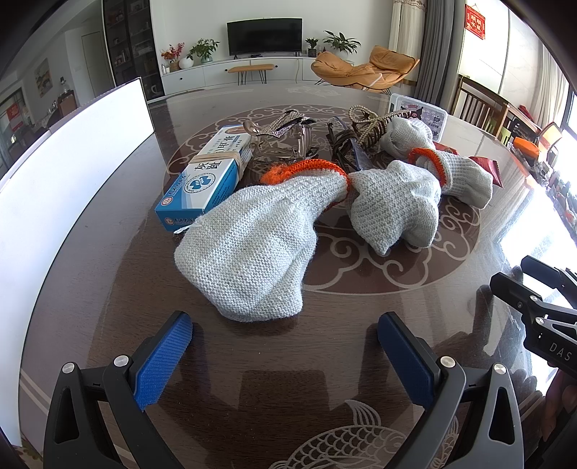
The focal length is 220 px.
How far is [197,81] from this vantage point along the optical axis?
209.8cm

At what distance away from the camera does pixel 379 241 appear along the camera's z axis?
127 millimetres

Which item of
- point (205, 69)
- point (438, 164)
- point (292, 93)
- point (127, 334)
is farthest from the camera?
point (205, 69)

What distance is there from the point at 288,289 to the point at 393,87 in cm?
293.7

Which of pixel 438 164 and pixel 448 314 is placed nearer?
pixel 448 314

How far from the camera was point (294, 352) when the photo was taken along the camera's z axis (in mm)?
112

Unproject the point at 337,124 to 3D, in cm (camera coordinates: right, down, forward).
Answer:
(8.0, -18.5, 28.1)

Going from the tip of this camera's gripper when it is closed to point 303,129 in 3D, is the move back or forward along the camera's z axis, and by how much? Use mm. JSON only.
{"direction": "forward", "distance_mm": 38}

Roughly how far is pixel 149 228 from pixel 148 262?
0.120ft

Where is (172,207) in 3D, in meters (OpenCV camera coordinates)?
(-0.075, -0.030, 0.136)

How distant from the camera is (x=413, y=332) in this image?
4.49 inches

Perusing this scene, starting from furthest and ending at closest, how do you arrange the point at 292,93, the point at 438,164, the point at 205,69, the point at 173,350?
1. the point at 205,69
2. the point at 292,93
3. the point at 438,164
4. the point at 173,350

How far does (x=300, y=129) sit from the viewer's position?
0.548ft

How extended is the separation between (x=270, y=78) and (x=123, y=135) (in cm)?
269.8

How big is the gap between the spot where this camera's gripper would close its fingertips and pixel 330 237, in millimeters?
62

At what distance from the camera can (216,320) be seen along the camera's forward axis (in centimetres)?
12.2

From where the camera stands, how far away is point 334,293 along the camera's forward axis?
0.13 m

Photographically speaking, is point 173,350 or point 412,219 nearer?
point 173,350

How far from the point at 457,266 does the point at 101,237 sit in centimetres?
31.7

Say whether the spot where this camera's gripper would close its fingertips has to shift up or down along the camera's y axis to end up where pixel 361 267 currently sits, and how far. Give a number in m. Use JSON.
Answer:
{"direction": "up", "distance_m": 0.024}

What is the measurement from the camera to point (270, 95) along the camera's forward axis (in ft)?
1.24

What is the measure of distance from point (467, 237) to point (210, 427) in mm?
250

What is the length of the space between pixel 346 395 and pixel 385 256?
3.80 inches

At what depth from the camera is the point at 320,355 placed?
110 mm

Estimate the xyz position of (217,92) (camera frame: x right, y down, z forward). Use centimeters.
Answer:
(-15.6, -38.2, 41.9)

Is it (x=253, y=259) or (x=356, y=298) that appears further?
(x=356, y=298)

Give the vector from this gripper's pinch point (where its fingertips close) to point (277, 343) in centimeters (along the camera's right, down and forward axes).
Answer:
(-0.3, 1.6, -1.6)
